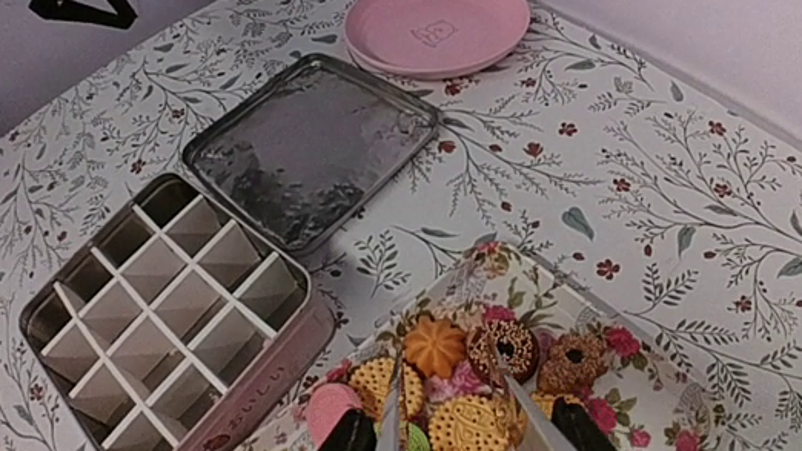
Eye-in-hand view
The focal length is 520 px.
**Question:** Is the claim 'the pink cookie at 320,408 is nearer the camera than the tin lid' false?
Options: no | yes
**Answer:** no

**Question:** If the photo were rotated 90 degrees counterclockwise, would the tin lid appear below or above the golden swirl cookie at 466,431?
Options: below | above
**Answer:** below

**Question:** Would the golden swirl cookie at 466,431 need a longer hook than the tin lid to pull it in to the camera?
Options: no | yes
**Answer:** no

**Question:** If a detector's box slid from the pink cookie at 320,408 onto the golden swirl cookie at 466,431 by mistake, did it slide left or right?
Options: right | left
**Answer:** right

